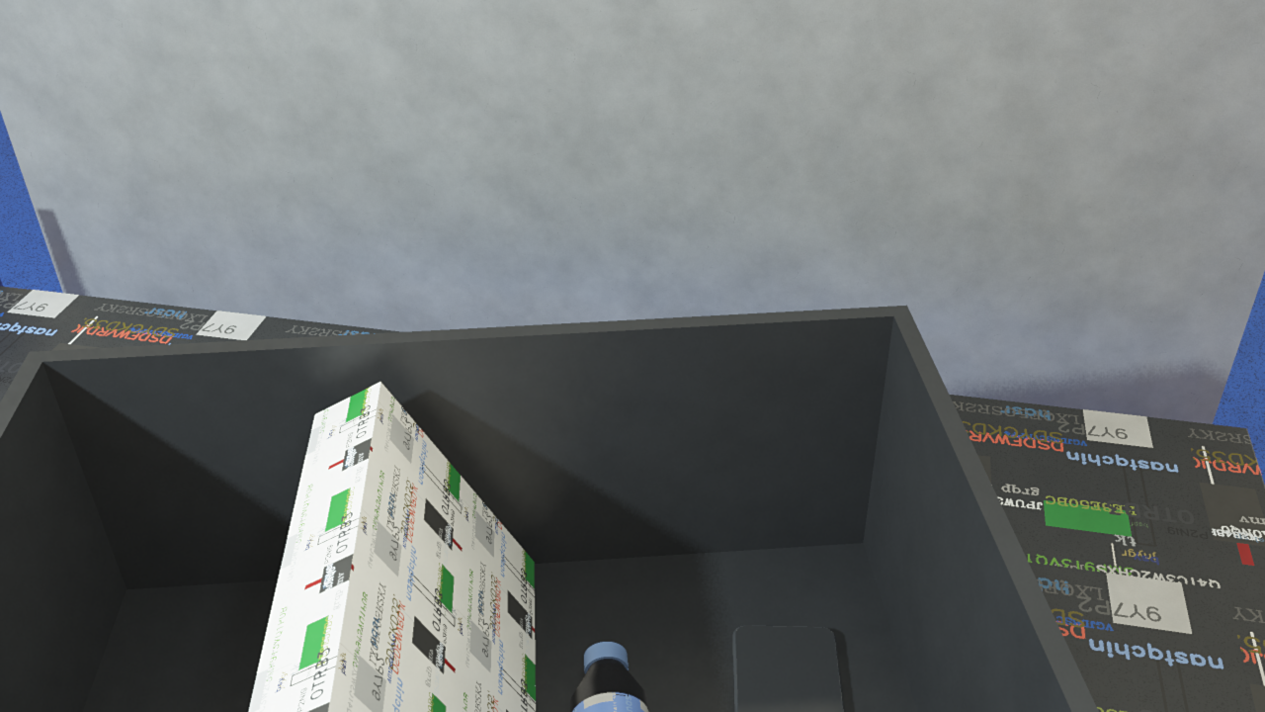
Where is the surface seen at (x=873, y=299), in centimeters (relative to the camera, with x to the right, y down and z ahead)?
(24.2, -5.7, 121.2)

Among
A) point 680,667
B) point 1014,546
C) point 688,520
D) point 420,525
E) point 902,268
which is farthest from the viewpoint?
point 902,268

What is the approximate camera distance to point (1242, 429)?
1.071 meters

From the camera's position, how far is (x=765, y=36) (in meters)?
1.079

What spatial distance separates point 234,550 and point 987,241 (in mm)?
729

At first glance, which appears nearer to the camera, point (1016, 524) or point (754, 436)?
point (754, 436)

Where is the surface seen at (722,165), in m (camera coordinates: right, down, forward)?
(0.087, -0.183, 1.161)

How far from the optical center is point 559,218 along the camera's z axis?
1235mm

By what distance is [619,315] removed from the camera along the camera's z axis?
1.290m

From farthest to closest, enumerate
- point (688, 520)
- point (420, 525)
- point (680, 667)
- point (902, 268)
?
point (902, 268) → point (688, 520) → point (680, 667) → point (420, 525)

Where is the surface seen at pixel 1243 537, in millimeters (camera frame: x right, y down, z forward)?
(488, 145, 962)

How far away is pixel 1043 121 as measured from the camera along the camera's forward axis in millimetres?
1070

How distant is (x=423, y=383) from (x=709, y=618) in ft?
0.903

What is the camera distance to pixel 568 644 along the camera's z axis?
87.9 centimetres

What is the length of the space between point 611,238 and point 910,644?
0.556 m

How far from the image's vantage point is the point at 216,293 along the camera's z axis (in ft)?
4.565

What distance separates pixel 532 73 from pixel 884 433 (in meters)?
0.507

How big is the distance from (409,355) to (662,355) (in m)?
0.173

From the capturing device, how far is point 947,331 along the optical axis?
1.216m

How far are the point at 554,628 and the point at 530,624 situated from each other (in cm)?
4.0

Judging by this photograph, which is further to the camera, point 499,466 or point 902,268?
point 902,268

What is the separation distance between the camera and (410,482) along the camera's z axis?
0.780 metres
